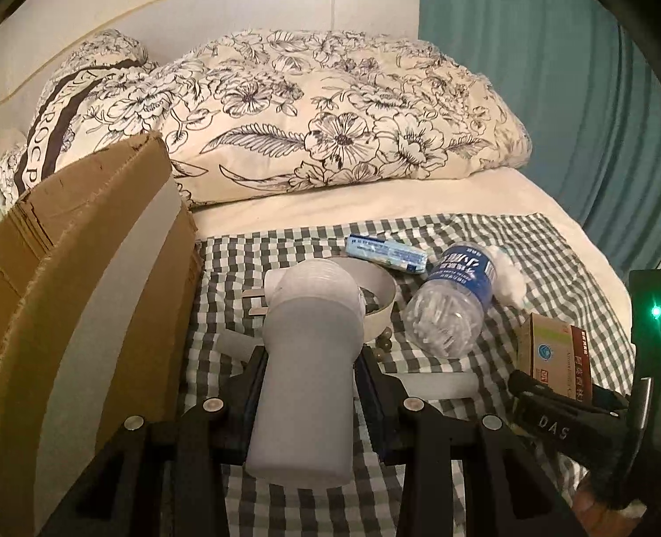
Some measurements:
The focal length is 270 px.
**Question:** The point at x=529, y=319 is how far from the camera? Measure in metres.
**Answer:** 0.190m

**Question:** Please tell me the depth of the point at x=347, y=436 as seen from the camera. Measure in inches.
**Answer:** 2.8in

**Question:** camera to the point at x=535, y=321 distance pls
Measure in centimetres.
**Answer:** 18.3cm

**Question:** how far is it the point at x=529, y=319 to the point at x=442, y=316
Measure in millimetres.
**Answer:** 95mm

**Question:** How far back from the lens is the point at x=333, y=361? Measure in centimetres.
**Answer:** 8.9cm

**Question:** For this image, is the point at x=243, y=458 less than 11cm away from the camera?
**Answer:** Yes

